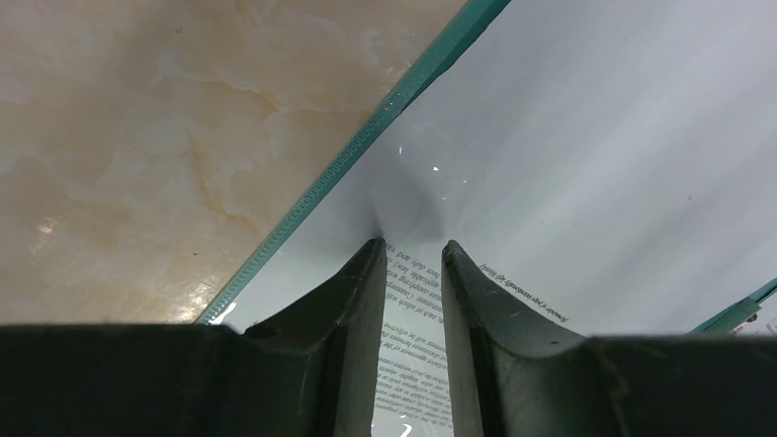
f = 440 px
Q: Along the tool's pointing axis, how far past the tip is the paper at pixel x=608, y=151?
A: 1.3 inches from the fingertips.
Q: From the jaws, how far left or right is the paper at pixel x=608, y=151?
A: Maybe 2.9 inches to the right.
